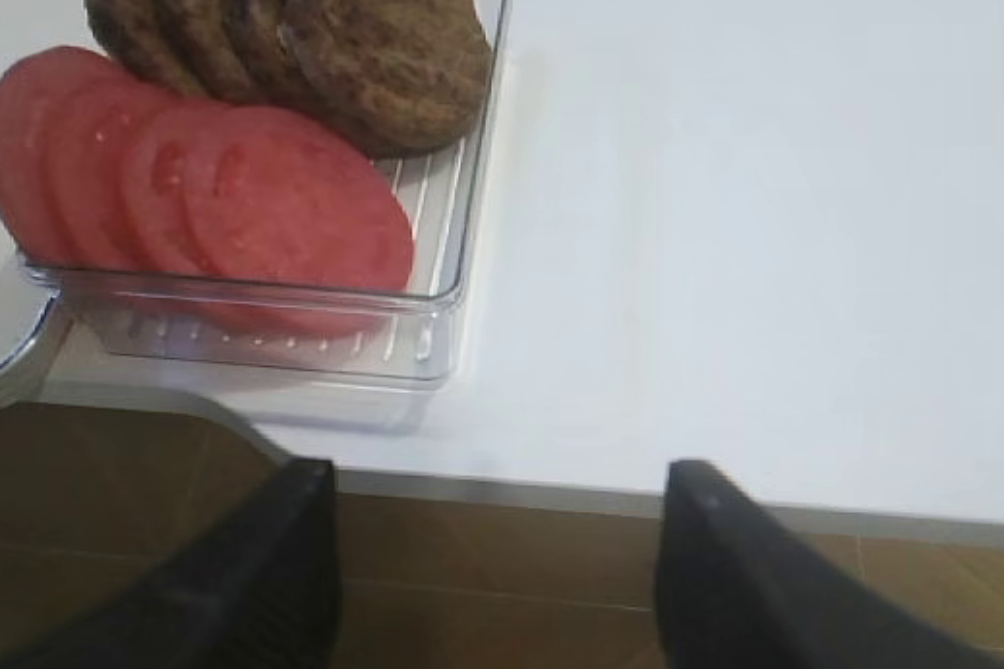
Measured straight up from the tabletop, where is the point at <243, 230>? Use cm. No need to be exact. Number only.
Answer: 4
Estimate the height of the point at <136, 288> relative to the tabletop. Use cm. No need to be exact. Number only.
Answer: 4
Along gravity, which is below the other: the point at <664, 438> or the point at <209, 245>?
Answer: point at <664, 438>
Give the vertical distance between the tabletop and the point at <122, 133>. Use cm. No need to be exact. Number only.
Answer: 6
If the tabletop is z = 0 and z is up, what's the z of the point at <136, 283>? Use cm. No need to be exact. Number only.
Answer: 5
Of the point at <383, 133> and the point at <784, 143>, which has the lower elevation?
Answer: point at <784, 143>
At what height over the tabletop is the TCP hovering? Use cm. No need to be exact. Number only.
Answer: 15
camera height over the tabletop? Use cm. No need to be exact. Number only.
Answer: 27
